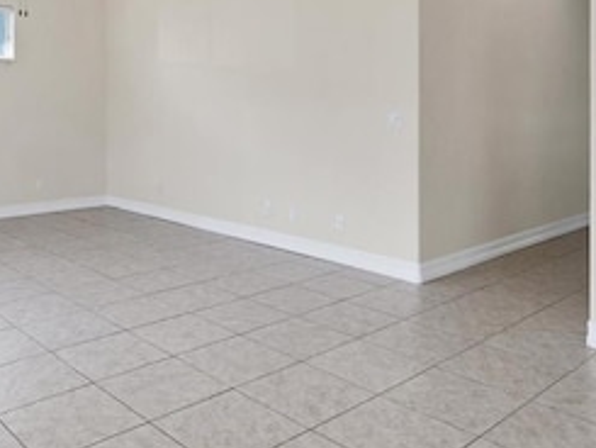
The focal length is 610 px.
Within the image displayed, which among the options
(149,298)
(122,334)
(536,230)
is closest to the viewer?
(122,334)

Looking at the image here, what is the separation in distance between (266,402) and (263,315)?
1070mm

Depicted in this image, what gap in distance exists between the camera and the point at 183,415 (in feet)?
8.66

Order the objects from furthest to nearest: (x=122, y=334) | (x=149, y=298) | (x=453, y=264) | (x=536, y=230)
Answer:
(x=536, y=230)
(x=453, y=264)
(x=149, y=298)
(x=122, y=334)

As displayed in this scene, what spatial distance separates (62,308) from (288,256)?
1.99 meters

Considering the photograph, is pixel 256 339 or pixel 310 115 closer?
pixel 256 339

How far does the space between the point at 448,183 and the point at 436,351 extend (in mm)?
1671

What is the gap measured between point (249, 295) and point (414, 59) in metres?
1.99

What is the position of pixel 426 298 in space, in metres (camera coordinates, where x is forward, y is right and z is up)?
(4.32, 0.80, -0.43)

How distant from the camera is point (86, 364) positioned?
304cm

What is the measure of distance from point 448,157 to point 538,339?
1523 millimetres

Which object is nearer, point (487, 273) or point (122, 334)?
point (122, 334)

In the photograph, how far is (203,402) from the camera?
2751 millimetres

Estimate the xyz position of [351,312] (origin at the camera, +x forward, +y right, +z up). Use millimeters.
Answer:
(3971, 288, -497)

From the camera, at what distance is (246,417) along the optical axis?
2.67 m

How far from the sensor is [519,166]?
5555 mm

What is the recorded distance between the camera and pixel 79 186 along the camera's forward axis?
23.1 feet

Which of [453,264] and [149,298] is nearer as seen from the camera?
[149,298]

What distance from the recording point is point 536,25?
18.2ft

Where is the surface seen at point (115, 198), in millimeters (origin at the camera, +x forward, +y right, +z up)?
(7207, -2222, 327)

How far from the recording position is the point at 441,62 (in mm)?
4541

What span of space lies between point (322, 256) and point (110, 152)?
3364mm

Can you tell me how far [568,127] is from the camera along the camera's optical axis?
6198 mm
